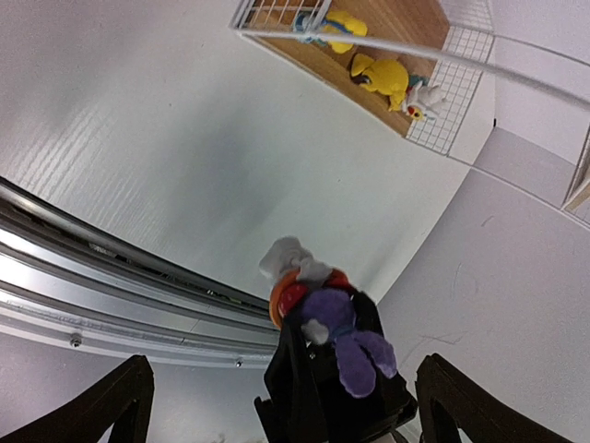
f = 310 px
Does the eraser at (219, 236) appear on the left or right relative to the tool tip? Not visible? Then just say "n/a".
n/a

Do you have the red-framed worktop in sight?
No.

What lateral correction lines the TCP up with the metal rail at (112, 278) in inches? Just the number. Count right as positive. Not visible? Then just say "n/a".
-5.4

